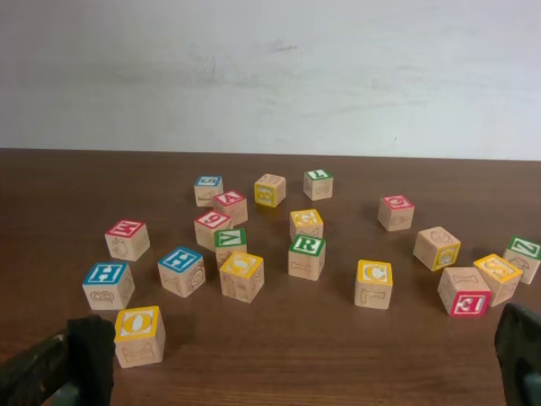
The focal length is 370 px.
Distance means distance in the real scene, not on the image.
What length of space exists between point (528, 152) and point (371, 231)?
1.212ft

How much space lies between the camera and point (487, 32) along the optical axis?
1.637ft

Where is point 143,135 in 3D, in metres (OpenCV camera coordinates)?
(-0.215, -0.114, 0.638)

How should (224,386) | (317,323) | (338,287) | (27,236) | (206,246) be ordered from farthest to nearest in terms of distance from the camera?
1. (27,236)
2. (206,246)
3. (338,287)
4. (317,323)
5. (224,386)

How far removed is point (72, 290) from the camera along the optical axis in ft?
1.165

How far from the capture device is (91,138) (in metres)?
0.653

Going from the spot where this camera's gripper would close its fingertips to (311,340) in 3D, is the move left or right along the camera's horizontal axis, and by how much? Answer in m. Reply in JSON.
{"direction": "right", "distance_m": 0.029}

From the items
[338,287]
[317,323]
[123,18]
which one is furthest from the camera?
[123,18]

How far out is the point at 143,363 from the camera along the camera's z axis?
0.921ft

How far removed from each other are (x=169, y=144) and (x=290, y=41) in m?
0.266

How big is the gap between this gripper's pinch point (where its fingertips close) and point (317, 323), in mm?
228

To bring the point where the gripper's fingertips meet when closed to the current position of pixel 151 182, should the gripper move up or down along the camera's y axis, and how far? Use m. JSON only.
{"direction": "up", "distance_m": 0.064}

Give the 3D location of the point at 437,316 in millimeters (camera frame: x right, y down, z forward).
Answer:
(147, 99, 311)

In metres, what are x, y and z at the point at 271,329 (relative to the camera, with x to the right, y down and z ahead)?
(0.001, 0.106, 0.306)

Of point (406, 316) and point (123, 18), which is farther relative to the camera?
point (123, 18)

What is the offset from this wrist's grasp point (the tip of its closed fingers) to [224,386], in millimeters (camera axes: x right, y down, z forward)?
(-37, 97, 168)

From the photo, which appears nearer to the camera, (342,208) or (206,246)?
(206,246)

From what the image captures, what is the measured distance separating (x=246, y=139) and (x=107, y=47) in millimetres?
249

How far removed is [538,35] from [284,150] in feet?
1.339

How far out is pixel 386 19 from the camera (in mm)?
506

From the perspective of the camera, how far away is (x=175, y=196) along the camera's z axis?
1.669 feet

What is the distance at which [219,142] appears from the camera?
63.0 cm

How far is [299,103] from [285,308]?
1.178ft

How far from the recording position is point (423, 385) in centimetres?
25.7

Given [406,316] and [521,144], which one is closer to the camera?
[406,316]

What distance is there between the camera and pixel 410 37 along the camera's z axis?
0.514 meters

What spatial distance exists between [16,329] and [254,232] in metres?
0.234
